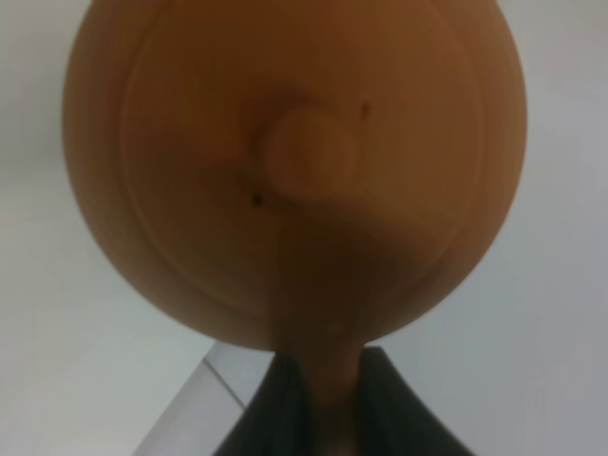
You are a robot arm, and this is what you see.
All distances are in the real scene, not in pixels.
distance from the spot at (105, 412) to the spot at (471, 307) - 262mm
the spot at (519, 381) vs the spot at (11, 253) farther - the spot at (519, 381)
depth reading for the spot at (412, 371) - 451mm
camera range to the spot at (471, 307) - 429mm
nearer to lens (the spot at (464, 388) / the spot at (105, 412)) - the spot at (105, 412)
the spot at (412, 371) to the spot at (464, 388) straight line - 39mm
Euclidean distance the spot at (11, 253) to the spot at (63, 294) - 44mm
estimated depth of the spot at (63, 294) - 246mm
